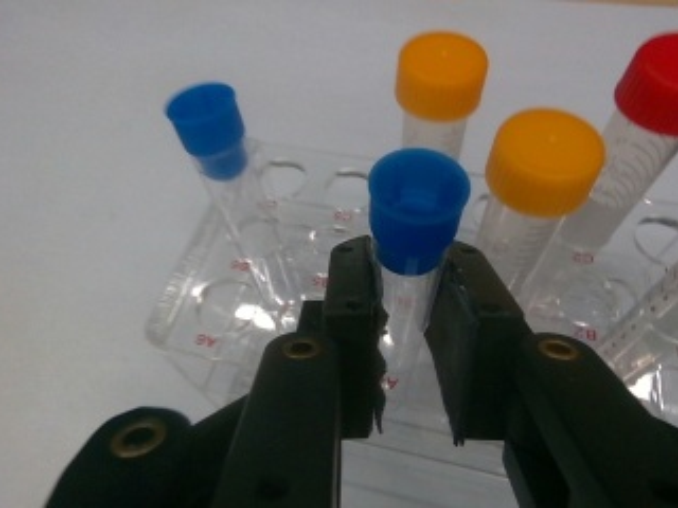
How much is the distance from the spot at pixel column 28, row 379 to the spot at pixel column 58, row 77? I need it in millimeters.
216
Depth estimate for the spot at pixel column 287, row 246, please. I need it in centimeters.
14.2
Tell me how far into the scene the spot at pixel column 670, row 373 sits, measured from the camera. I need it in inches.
4.5
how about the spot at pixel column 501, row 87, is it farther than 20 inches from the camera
No.
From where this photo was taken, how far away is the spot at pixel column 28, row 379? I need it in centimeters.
19.8
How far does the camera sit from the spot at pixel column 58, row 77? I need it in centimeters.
31.5
